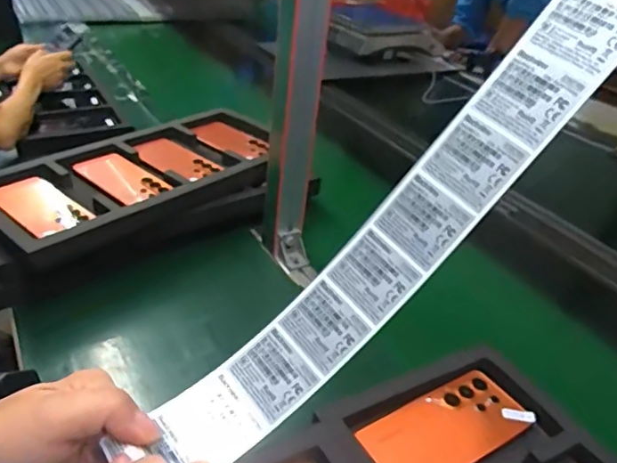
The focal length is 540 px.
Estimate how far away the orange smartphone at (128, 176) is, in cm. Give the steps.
Opposite edges: (72, 166), (172, 189)
Physical span across the line of sight ≈ 14.9 cm
Span in pixels = √((172 − 72)² + (189 − 166)²) = 103 px
Depth = focal length × physical span ÷ span in pixels = 540 × 14.9 ÷ 103 = 78.1 cm
